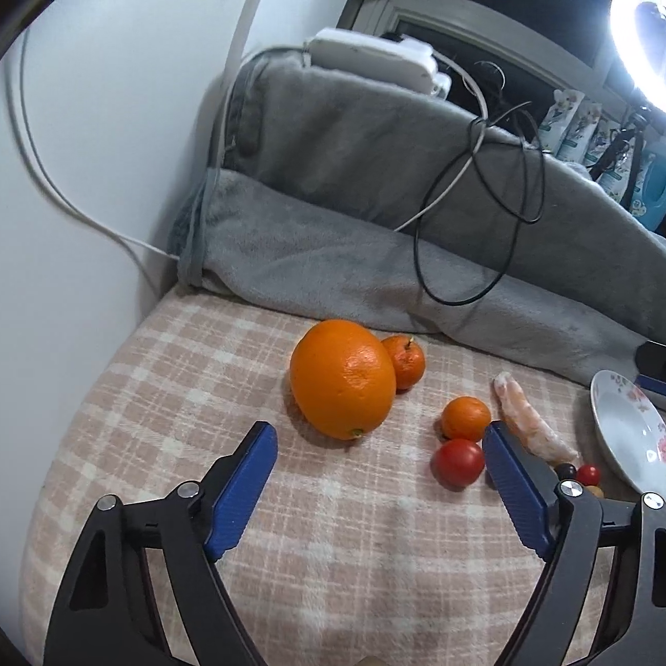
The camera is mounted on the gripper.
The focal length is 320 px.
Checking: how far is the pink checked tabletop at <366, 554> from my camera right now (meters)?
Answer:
0.142 m
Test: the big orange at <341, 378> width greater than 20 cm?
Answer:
No
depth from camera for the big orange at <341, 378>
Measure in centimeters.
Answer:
16.5 cm
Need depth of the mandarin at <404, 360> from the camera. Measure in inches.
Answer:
8.8 in
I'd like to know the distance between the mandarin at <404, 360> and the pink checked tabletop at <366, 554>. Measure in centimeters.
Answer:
13.3 cm
